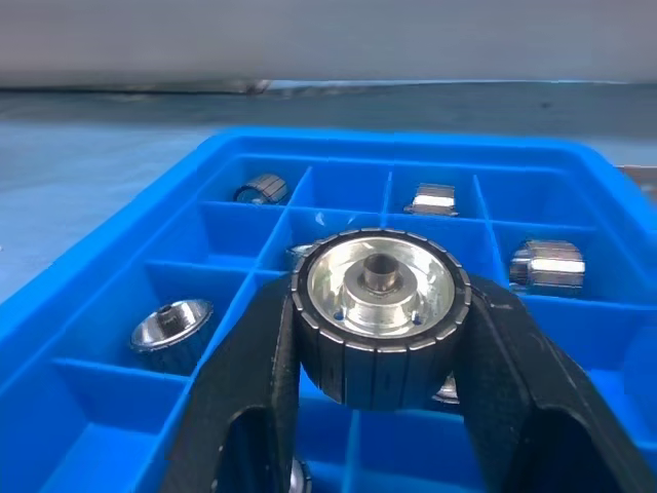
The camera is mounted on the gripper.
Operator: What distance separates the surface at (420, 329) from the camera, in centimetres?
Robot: 7.7 centimetres
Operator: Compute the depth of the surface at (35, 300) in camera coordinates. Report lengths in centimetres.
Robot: 12.9 centimetres
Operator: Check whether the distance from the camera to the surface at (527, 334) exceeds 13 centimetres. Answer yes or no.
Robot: No
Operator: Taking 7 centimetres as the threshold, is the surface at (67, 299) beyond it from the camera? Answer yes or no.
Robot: Yes
